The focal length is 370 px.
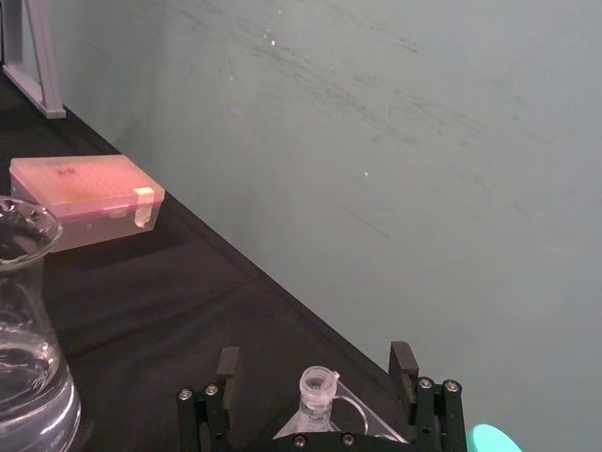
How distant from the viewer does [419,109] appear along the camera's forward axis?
2.051 ft

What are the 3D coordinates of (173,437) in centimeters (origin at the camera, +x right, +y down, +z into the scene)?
(-8.9, 14.8, 25.8)

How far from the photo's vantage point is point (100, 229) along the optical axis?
0.362 meters

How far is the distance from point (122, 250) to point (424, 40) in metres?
0.549

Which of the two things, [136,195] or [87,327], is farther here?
[136,195]

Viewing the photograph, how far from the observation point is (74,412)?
211 millimetres

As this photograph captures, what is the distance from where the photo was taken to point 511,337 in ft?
2.054

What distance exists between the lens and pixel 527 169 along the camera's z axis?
0.559 m

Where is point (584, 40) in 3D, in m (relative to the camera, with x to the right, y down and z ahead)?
(0.381, -0.249, 0.492)

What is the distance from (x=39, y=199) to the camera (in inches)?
12.82

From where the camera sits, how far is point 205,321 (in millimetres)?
349

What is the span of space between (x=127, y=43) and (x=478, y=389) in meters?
1.130

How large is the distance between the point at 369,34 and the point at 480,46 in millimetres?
185

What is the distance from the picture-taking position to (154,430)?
0.845 ft

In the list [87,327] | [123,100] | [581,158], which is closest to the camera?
[87,327]

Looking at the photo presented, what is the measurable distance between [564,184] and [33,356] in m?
0.642

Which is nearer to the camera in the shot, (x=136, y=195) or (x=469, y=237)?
(x=136, y=195)
